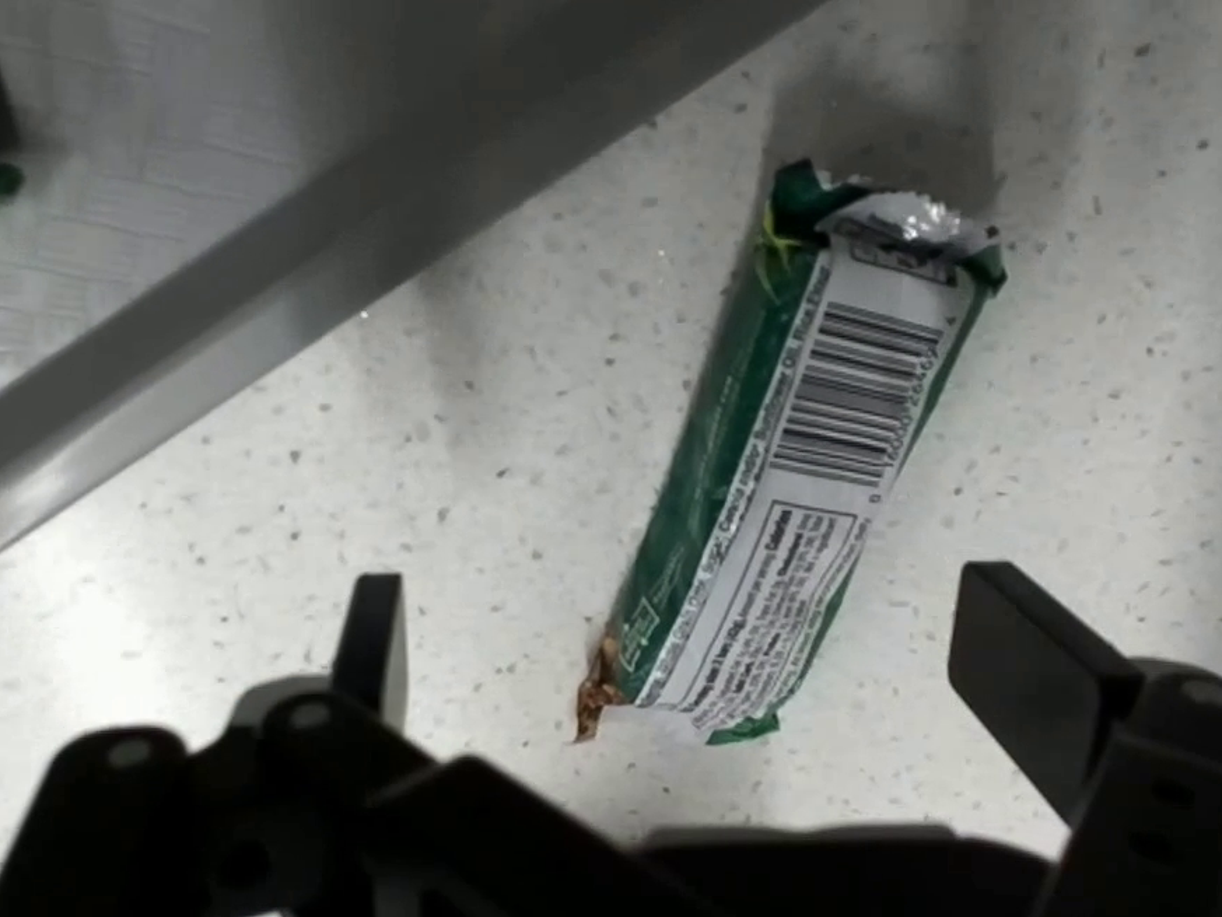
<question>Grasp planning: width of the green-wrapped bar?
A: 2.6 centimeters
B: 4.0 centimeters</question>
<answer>B</answer>
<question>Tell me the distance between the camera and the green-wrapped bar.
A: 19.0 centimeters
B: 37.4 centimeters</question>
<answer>A</answer>
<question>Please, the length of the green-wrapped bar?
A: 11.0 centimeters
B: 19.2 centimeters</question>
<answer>A</answer>
